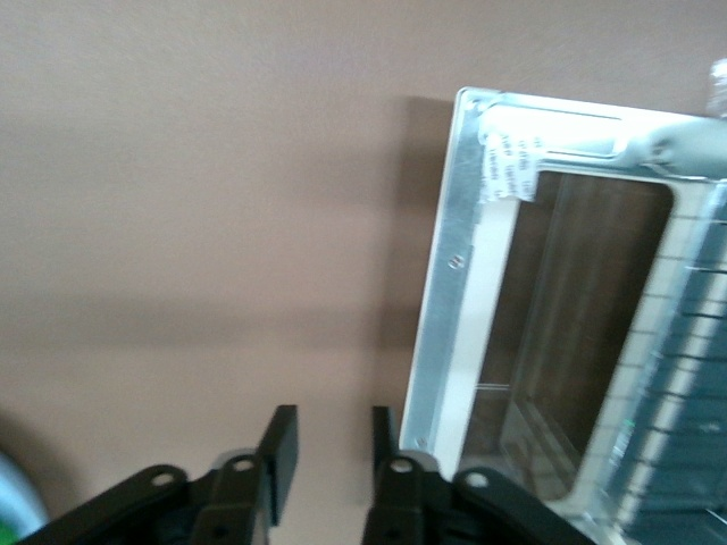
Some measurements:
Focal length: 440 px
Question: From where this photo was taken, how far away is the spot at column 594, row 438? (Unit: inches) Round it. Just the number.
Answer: 11

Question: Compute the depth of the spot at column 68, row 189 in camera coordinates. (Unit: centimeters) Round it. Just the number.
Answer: 23

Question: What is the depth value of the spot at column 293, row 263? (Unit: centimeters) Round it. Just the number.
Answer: 26

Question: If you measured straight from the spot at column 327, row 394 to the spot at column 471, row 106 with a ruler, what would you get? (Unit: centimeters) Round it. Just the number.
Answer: 20

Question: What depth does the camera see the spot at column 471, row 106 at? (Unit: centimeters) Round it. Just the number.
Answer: 20

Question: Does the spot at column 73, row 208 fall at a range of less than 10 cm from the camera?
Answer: no

